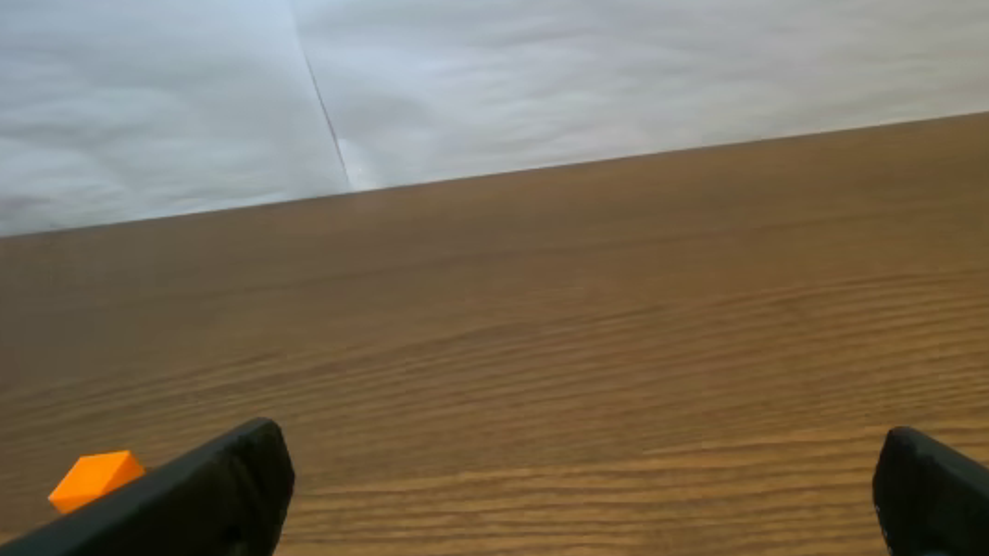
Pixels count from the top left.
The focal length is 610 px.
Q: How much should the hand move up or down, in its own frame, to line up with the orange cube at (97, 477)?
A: Down 6.5 inches.
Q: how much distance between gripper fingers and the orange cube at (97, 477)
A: Roughly 13.0 inches.
